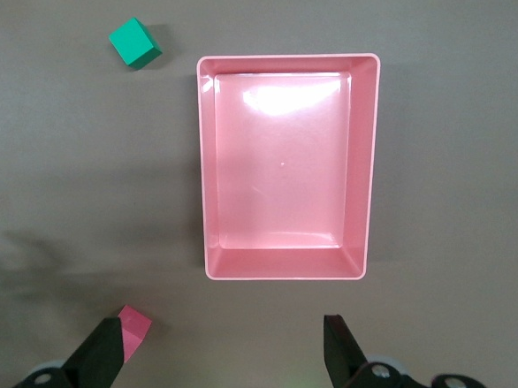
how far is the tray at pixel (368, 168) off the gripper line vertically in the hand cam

0.061 m up

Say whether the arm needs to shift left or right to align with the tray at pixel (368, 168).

right

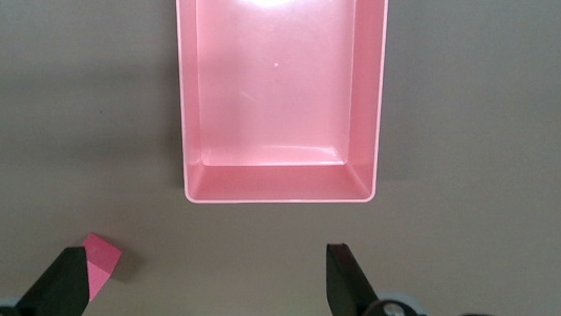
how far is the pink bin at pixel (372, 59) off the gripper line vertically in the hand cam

0.073 m up

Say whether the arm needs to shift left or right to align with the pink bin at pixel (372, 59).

right

